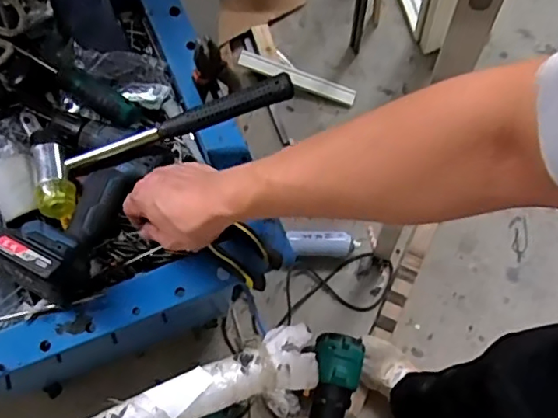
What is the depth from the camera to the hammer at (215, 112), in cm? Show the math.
Opposite edges: (31, 171), (293, 96)
Actual size across the line of sight ≈ 29.2 cm
Size in the image = √((293 - 31)² + (171 - 96)²) = 273 px
Focal length ≈ 550 px
Depth = focal length · actual size / size in the image = 550 · 29.2 / 273 = 58.8 cm
